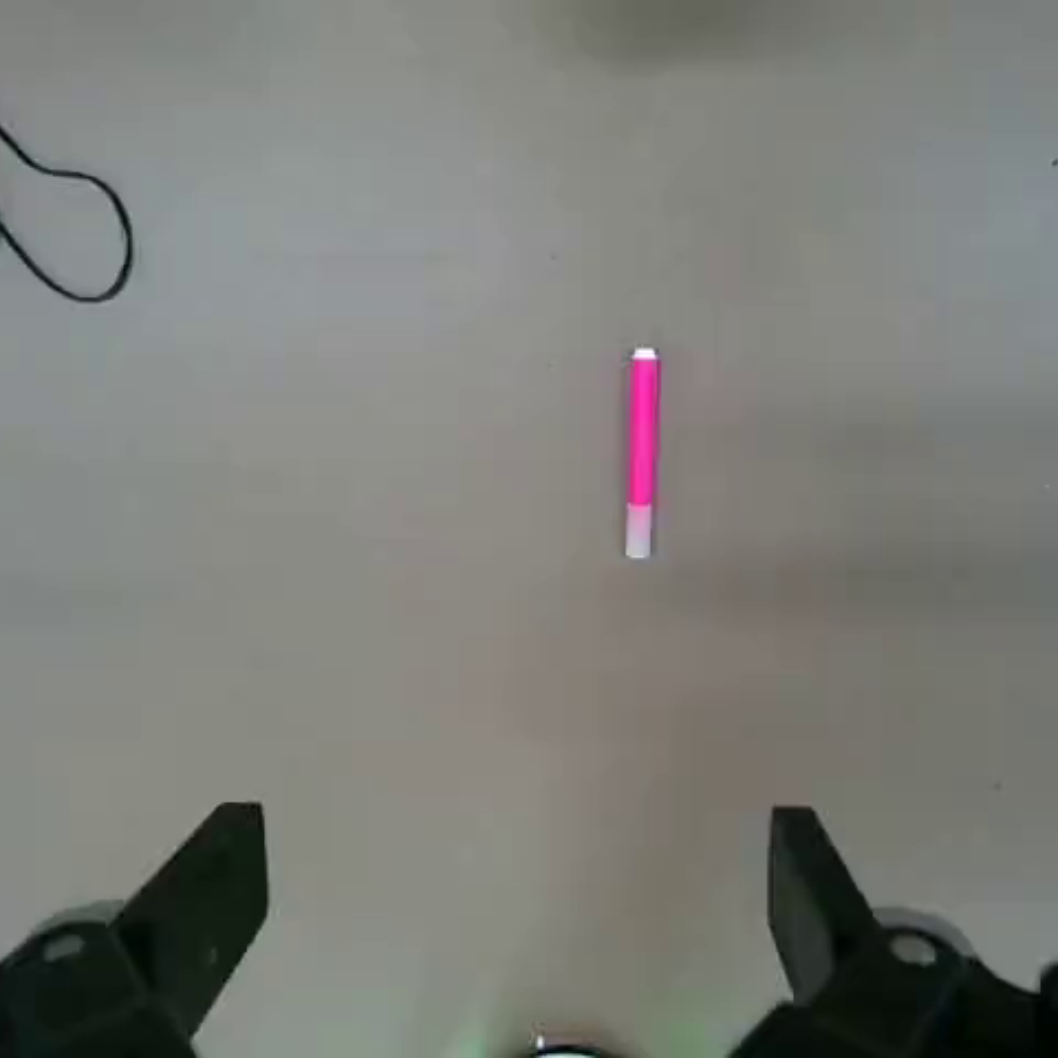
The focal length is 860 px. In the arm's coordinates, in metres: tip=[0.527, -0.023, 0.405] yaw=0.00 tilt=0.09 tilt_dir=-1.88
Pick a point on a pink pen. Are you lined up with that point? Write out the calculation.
Pink pen: at (644, 358)
Going straight down, the gripper lands at: (584, 483)
Gap right in the image ≈ 0.038 m
Gap up in the image ≈ 0.080 m
Image right, in the arm's axes = (cos(yaw), sin(yaw)) = (cos(0.00), sin(0.00)) = (1.000, 0.000)
Image up, in the arm's axes = (-sin(yaw), cos(yaw)) = (0.000, 1.000)
Move = gap right × image right + gap up × image up = 0.038 × (1.000, 0.000) + 0.080 × (0.000, 1.000) = (0.038, 0.080) m
New position = tip + move = (0.527, -0.023) + (0.038, 0.080) = (0.565, 0.057) m
Distance to move = √(0.038² + 0.080²) = 0.089 m
Lined up (within 0.02 m)? 0.089 ≥ 0.02, so no
